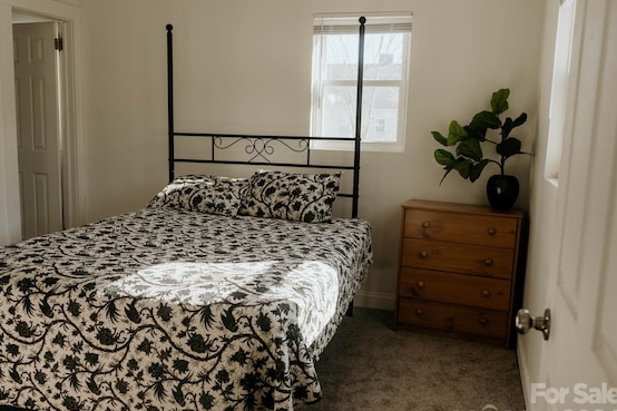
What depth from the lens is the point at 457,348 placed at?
316 cm

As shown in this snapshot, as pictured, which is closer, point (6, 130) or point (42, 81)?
point (6, 130)

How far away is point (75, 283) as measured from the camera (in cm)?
190

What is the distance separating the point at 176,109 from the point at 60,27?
3.48 feet

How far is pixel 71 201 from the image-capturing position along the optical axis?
4269 millimetres

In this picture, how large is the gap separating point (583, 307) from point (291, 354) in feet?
3.66

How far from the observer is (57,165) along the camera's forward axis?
4226 mm

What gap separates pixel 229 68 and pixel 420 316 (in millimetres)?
2105

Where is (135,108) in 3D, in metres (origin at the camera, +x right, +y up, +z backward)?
(-1.30, 0.72, -4.17)

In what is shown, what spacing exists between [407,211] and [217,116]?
1562mm

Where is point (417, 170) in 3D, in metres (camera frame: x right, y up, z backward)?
(0.70, 0.22, -3.67)

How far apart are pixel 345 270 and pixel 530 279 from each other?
3.21 ft

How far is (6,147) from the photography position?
3.56 metres

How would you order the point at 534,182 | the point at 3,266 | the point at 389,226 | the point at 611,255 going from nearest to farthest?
1. the point at 611,255
2. the point at 3,266
3. the point at 534,182
4. the point at 389,226

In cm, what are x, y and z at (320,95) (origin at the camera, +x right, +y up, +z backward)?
(8, 75, -382)

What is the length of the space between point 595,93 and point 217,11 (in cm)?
344

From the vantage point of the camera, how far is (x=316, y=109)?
383 cm

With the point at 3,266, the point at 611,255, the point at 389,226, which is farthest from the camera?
the point at 389,226

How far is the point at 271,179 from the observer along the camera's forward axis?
3554 millimetres

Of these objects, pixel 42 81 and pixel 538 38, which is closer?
pixel 538 38

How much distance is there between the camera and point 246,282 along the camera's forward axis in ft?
6.59

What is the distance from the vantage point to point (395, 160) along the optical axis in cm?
370

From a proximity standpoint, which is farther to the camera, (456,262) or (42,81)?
(42,81)
